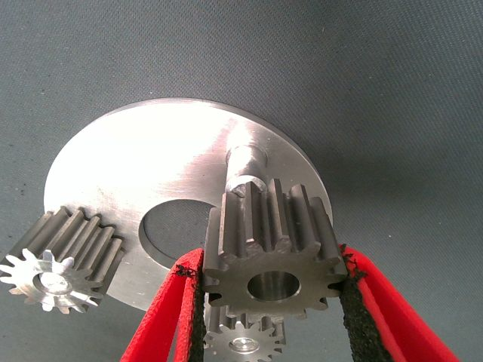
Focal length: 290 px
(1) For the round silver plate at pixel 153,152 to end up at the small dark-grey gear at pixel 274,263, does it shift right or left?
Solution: right
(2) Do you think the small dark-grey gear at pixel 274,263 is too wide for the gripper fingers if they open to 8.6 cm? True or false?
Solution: False.
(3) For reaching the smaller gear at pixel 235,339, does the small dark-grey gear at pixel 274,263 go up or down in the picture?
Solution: down
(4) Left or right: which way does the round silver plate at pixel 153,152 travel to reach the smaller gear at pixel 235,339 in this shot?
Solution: right
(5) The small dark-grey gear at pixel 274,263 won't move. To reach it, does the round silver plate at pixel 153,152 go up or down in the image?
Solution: down
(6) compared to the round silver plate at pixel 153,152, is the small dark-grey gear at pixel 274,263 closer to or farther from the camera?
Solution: closer
